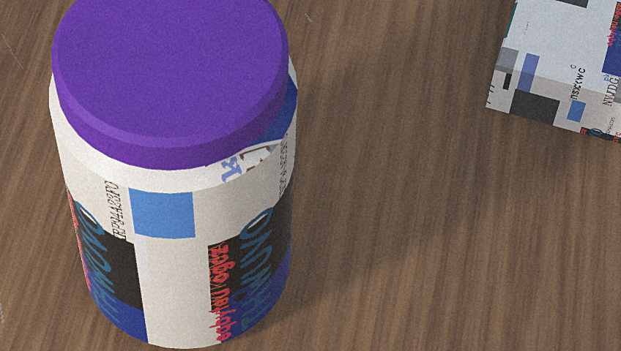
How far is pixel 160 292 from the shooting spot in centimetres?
43.0

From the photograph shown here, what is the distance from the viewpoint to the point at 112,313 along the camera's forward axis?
1.508ft

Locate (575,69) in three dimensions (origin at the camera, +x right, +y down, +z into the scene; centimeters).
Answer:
(9.8, -3.9, 50.6)

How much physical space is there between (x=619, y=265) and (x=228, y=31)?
0.609 feet

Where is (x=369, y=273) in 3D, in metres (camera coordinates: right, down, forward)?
(0.021, 0.035, 0.488)

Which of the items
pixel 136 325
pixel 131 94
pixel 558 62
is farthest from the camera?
pixel 558 62

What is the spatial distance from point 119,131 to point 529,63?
19.4 centimetres

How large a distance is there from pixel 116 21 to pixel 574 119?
0.204 metres

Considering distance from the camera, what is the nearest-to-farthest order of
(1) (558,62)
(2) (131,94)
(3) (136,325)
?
(2) (131,94)
(3) (136,325)
(1) (558,62)

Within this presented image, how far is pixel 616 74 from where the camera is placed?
1.659ft

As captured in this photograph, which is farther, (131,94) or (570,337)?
(570,337)

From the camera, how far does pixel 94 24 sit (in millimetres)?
388

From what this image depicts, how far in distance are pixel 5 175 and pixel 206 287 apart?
116 mm

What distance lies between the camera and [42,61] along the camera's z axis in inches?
21.09

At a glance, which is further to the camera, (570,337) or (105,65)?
(570,337)

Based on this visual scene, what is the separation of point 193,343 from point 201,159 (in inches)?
4.12

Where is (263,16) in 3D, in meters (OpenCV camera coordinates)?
(-0.013, -0.046, 0.392)

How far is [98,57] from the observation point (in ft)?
1.252

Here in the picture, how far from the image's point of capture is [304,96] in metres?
0.531

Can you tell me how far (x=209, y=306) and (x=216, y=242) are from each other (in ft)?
0.129

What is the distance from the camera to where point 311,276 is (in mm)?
486

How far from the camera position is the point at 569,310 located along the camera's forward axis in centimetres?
48.2
